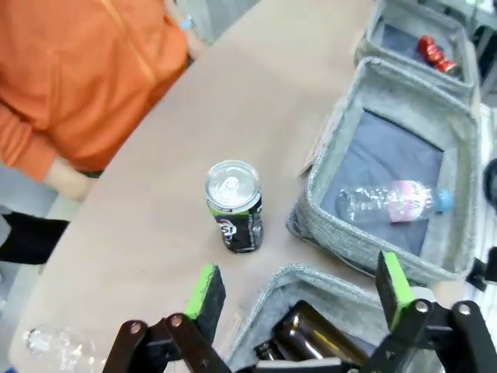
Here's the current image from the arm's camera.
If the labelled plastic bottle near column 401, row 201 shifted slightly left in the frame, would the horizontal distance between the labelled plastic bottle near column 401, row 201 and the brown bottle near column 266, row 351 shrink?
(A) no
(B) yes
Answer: B
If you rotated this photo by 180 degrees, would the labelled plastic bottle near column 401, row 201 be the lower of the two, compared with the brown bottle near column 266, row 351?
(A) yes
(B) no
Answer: A
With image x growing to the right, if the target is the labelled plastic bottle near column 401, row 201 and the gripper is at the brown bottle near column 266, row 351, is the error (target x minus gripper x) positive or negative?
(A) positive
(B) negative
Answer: A
